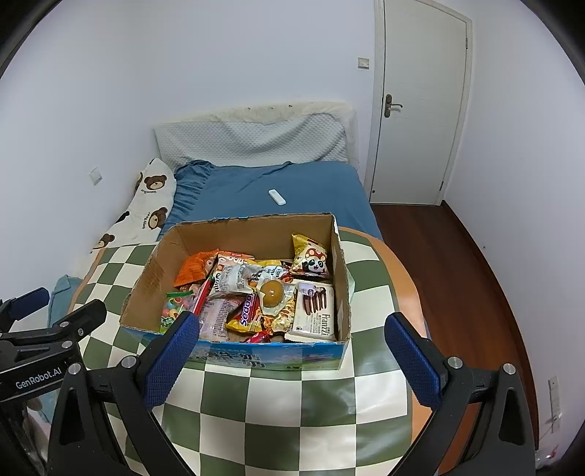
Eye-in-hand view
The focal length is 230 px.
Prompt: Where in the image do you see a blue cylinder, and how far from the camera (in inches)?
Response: No blue cylinder in view, so I can't say.

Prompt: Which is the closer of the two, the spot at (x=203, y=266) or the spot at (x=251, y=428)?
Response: the spot at (x=251, y=428)

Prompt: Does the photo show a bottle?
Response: no

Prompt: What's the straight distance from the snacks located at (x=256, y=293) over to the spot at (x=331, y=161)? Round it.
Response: 55 inches

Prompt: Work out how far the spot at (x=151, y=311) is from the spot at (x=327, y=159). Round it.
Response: roughly 60 inches

